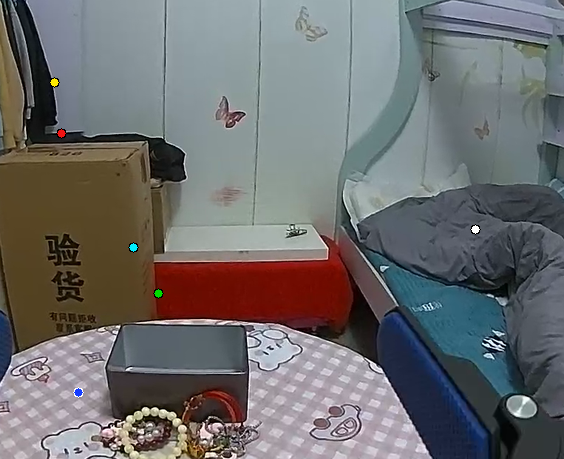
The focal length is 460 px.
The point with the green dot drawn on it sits 1.7 m from the camera.
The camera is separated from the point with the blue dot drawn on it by 0.5 m.
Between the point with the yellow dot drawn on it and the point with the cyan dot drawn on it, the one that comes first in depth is the point with the cyan dot drawn on it.
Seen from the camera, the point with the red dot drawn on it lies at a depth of 1.7 m.
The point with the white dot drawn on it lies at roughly 1.5 m from the camera.
